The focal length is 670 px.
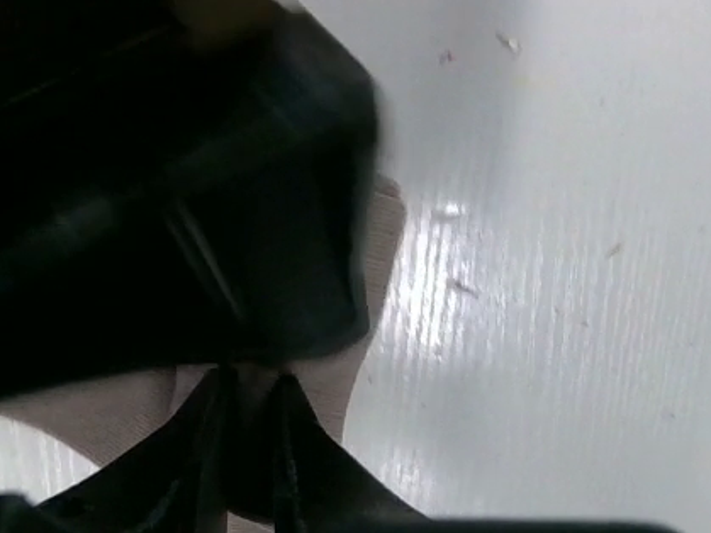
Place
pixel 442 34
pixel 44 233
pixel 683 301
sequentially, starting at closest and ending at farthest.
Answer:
pixel 44 233 < pixel 442 34 < pixel 683 301

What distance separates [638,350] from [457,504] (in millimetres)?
64

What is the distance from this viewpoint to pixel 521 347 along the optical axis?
0.177 meters

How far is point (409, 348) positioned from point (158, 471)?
0.096 m

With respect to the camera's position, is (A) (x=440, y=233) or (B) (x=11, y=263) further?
(A) (x=440, y=233)

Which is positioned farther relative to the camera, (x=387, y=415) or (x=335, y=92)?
(x=387, y=415)

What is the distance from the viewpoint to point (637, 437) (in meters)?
0.187

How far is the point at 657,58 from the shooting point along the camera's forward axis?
16.8 cm

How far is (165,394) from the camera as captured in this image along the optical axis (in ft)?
0.536

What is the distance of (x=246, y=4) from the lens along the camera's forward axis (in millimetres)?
62

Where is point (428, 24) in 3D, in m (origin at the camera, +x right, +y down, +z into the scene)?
(0.016, -0.055, 0.159)

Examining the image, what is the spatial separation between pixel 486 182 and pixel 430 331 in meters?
0.039

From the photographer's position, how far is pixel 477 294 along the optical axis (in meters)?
0.173

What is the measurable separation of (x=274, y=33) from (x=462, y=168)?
0.328 feet

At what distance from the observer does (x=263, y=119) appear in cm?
6.8

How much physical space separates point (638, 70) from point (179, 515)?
0.150m

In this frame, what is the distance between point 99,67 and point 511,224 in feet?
0.402

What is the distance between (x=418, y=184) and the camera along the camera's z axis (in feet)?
0.542

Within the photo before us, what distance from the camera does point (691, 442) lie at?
190 mm

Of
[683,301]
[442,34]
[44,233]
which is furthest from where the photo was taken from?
[683,301]

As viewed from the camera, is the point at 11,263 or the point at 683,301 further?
the point at 683,301

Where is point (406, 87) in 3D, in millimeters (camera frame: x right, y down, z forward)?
(12, -42, 160)

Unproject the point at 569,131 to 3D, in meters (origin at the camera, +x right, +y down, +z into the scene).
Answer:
(0.051, -0.032, 0.168)
